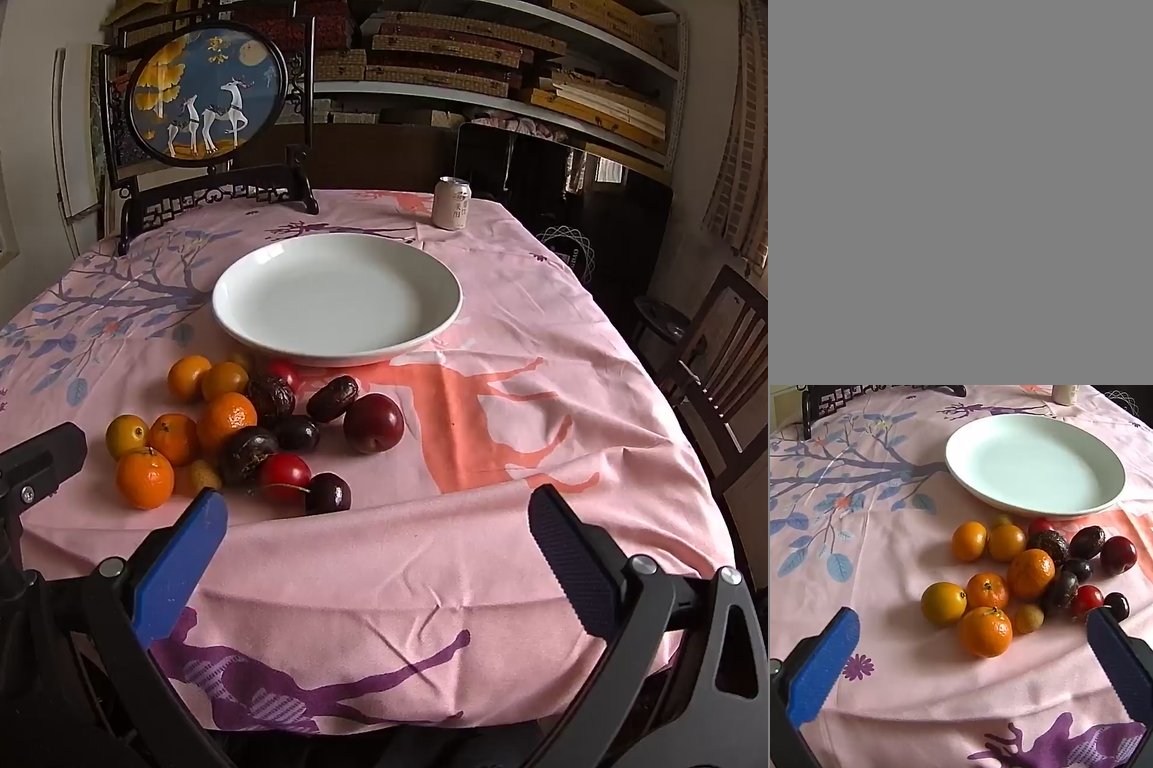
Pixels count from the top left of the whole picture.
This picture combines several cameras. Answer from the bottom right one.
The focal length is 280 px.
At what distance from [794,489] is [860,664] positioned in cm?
30.2

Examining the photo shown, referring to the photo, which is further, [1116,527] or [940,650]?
[1116,527]

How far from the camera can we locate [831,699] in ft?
0.62

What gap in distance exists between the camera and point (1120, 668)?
0.08 m

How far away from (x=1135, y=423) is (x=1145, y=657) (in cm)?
62.9

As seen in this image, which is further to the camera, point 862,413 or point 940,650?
point 862,413

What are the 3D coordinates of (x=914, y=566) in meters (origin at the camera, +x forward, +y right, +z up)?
(0.275, -0.047, 0.010)

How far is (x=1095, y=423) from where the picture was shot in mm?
458

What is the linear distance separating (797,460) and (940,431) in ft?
0.89

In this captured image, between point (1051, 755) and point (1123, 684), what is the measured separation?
0.12 meters

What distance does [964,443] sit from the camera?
375 millimetres

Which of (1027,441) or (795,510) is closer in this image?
(795,510)

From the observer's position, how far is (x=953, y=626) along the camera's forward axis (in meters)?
0.24

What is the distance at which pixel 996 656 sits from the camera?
218 millimetres

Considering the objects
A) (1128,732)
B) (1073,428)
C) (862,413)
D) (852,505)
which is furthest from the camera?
(862,413)

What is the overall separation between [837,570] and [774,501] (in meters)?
0.20

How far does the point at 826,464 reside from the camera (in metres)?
0.39

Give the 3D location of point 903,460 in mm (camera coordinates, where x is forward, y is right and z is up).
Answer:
(383, -88, 169)

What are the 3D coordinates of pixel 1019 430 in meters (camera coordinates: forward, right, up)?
(0.407, 0.097, 0.239)

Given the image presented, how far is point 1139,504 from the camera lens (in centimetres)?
32.1

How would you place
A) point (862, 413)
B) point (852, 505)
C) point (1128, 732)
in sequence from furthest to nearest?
point (862, 413), point (852, 505), point (1128, 732)

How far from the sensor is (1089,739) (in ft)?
0.54

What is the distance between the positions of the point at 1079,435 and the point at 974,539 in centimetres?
29.0
